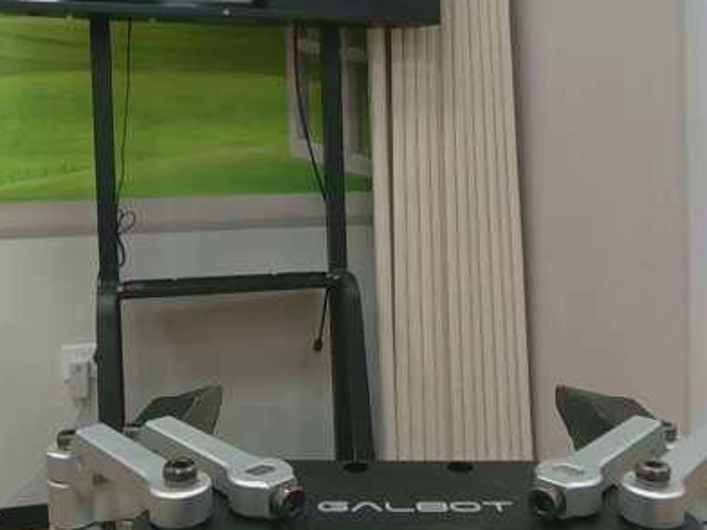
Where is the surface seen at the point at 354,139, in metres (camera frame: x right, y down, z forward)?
(0.002, -0.312, 1.750)

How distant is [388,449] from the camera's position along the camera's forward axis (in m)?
1.694

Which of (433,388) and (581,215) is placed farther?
(433,388)

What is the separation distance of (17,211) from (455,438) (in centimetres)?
115.8

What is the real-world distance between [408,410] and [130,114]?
95.7 centimetres

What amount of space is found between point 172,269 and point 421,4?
84.5 centimetres

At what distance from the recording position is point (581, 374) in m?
1.564

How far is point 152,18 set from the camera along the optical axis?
1.425 metres

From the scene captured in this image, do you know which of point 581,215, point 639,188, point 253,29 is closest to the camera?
point 639,188

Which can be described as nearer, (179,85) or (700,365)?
(700,365)

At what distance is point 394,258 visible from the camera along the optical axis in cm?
166.8

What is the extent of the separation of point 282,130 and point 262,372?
59.8 cm

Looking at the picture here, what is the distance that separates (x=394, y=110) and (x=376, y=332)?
54.5 cm

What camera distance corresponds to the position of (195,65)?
166.2 cm

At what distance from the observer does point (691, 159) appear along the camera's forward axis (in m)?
1.164

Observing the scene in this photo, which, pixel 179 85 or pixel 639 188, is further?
pixel 179 85

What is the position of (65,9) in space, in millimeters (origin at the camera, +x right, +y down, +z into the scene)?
(-568, -504, 1369)

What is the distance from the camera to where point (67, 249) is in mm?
1634

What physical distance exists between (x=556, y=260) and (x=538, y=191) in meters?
0.176

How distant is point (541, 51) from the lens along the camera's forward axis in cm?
161.7

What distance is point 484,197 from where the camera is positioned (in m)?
1.695

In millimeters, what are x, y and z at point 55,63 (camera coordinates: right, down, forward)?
(-684, -460, 1594)

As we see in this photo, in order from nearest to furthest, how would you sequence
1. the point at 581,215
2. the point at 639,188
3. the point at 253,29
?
the point at 639,188 < the point at 581,215 < the point at 253,29
